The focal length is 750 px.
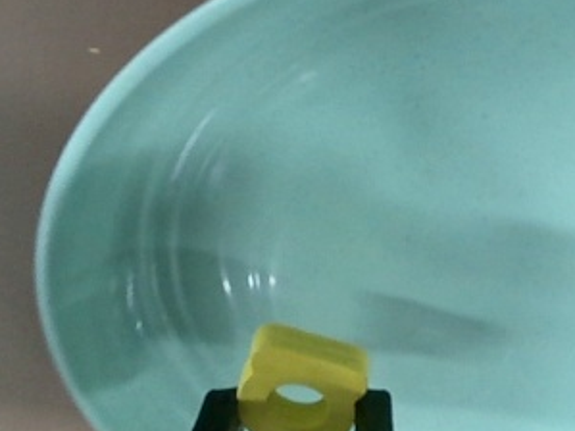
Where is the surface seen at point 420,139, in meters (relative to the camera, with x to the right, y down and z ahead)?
(0.026, -0.015, 0.142)

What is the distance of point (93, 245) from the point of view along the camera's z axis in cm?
15.6

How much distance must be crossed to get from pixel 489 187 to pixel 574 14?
0.040m

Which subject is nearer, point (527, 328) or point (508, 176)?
point (508, 176)

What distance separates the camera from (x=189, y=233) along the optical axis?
16.5 cm

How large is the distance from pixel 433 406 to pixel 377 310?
0.036 m

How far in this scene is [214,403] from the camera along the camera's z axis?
157 millimetres

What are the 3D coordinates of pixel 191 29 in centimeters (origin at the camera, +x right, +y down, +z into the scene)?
(-1.5, -2.9, 11.4)

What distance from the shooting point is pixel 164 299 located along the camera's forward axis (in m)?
0.175

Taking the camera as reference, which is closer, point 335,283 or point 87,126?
point 87,126

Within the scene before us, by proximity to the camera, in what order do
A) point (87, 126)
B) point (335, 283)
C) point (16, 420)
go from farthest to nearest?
point (16, 420) > point (335, 283) > point (87, 126)

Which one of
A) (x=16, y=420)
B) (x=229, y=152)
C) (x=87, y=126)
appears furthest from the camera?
(x=16, y=420)

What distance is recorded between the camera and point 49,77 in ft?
0.503

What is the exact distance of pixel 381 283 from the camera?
0.552 ft

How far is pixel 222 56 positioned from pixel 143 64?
0.015 meters

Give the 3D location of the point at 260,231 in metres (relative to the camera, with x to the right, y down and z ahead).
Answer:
(-0.006, 0.003, 0.165)

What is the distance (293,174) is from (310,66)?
0.087ft

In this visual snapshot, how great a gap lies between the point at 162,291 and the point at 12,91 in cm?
5.4

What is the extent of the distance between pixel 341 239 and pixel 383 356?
0.038m

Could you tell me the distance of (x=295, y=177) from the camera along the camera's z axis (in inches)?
6.05

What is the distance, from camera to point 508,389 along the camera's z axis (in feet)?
0.601

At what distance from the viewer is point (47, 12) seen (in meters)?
0.143

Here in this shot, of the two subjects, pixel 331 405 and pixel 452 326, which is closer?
pixel 331 405
